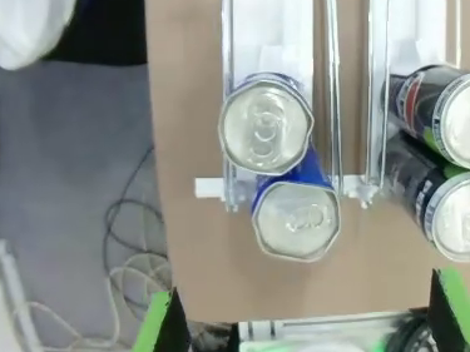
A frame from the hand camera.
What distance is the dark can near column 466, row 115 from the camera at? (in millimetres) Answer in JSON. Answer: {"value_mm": 241}
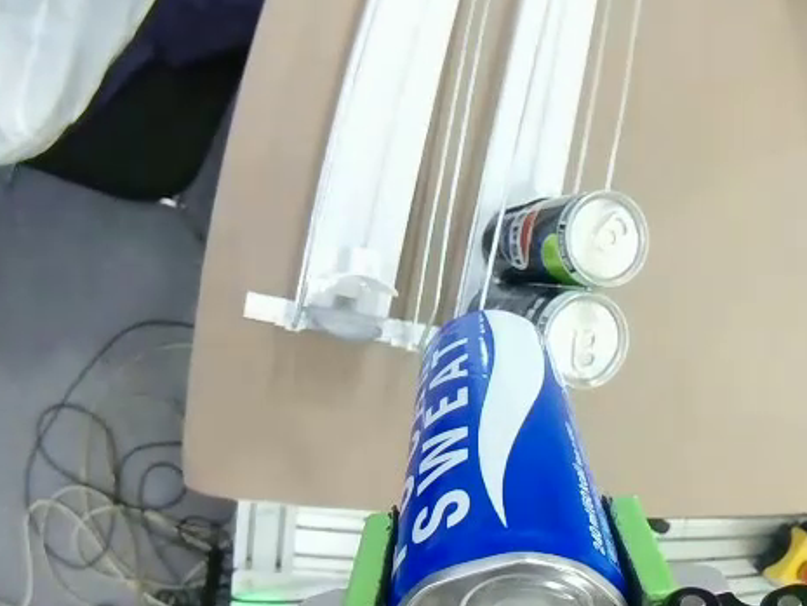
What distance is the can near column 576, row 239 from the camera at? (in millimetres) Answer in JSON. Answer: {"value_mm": 337}
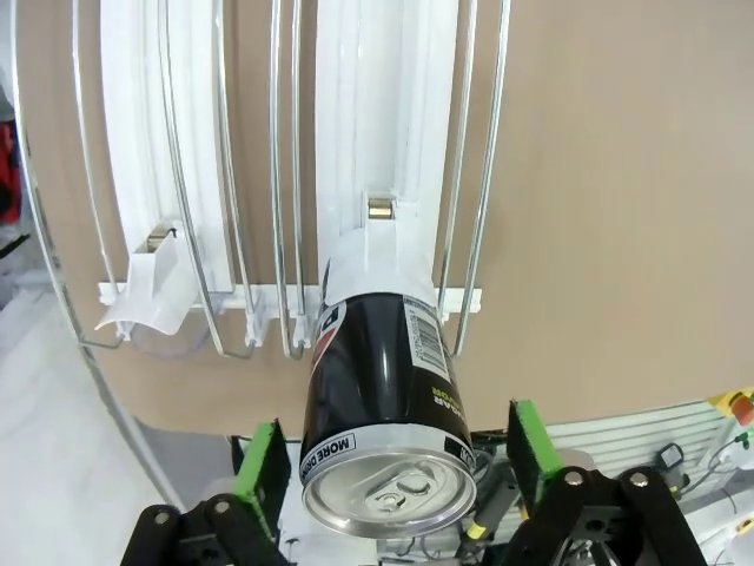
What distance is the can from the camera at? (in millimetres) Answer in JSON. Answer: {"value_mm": 108}
